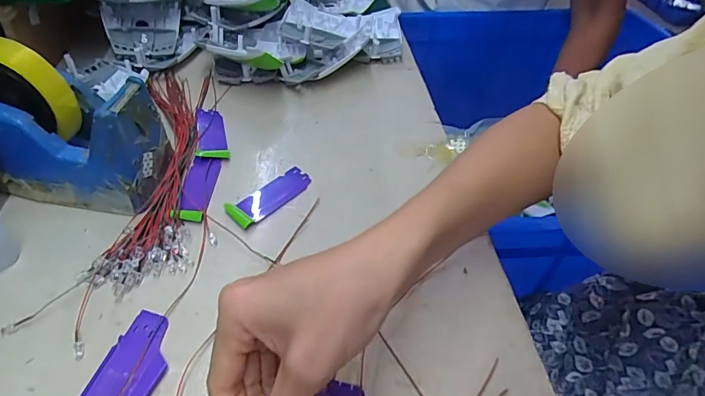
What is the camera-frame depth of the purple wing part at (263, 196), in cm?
37.6
